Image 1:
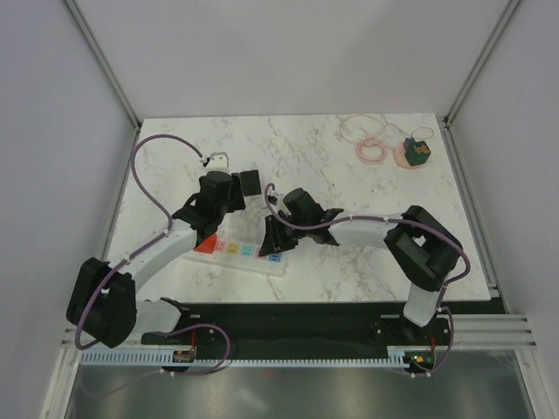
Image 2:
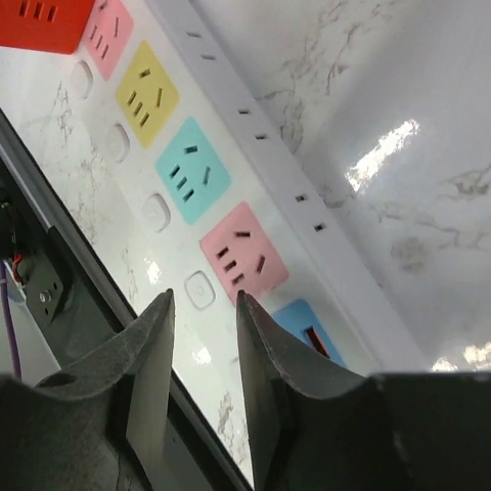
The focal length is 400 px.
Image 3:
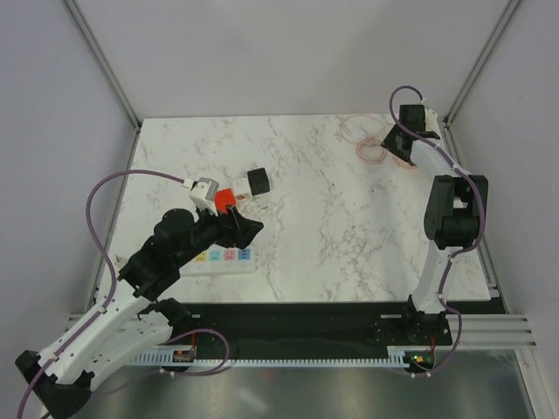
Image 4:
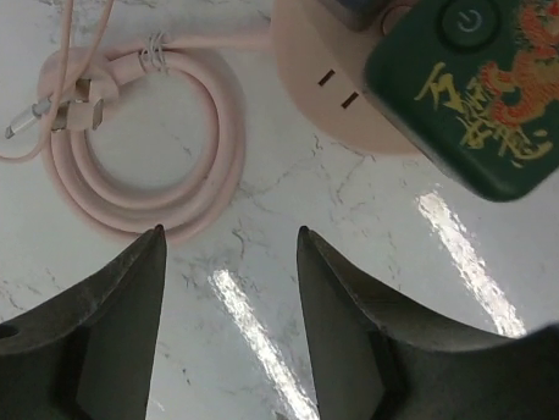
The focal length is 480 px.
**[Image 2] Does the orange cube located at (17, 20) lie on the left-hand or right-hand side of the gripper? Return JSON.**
{"value": "left"}

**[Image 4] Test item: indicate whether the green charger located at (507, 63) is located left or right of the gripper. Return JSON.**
{"value": "right"}

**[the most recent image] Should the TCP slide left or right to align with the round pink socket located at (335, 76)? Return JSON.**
{"value": "right"}

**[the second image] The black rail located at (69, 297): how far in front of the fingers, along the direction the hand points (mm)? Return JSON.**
{"value_mm": 107}

